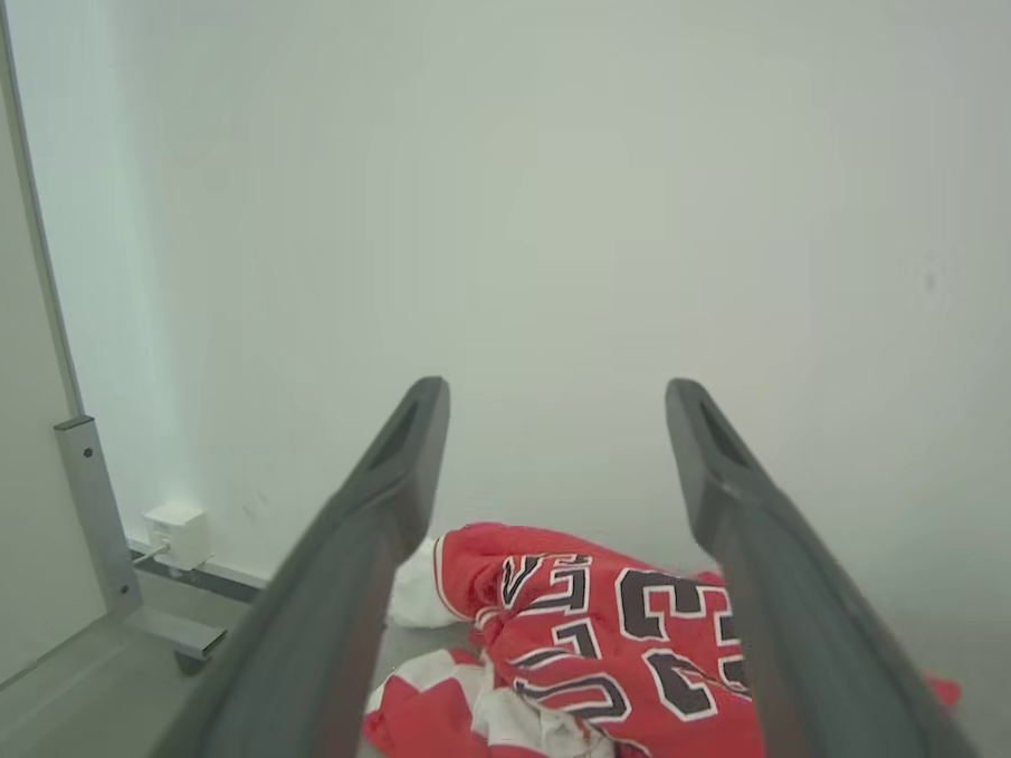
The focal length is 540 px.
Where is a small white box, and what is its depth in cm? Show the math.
Pixel: (177, 527)
Edge pixels: (172, 502), (184, 569)
Size in pixels = √((184 − 172)² + (569 − 502)²) = 68 px
Physical size ≈ 11.2 cm
Depth = focal length × physical size / size in pixels = 540 × 11.2 / 68 = 88.9 cm
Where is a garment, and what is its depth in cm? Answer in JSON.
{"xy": [604, 633], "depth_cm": 27.3}
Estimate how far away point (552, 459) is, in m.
0.66
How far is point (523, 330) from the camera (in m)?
0.63
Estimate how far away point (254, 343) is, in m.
0.77
